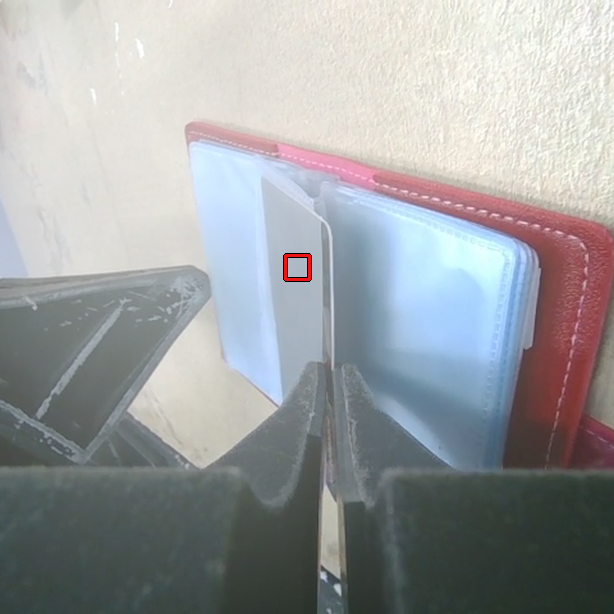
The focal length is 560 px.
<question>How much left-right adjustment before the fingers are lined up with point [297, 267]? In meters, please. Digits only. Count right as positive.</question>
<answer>-0.009</answer>
